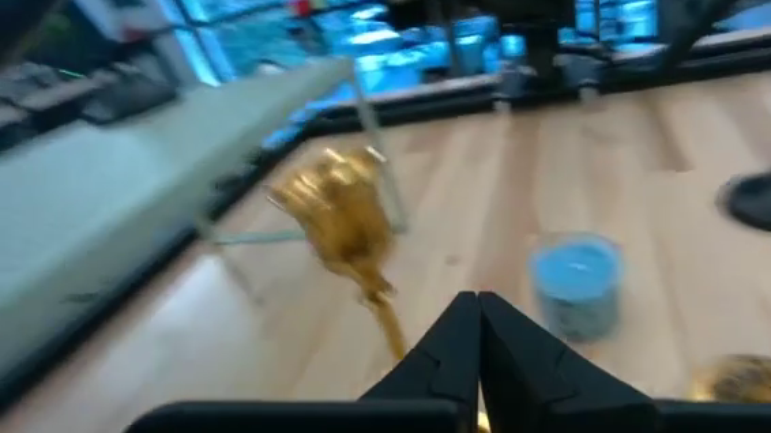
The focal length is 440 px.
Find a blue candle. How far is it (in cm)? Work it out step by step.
Position in the image: (576, 267)
Opposite edges: (570, 240), (592, 340)
Span in pixels = sqrt((592 - 570)^2 + (340 - 240)^2) = 102 px
Actual span ≈ 5.9 cm
Depth = focal length * actual span / span in pixels = 440 * 5.9 / 102 = 25.5 cm
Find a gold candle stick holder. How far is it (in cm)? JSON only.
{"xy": [749, 379], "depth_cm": 20.3}
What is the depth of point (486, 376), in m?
0.088
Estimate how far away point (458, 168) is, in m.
0.489
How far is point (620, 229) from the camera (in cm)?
33.1
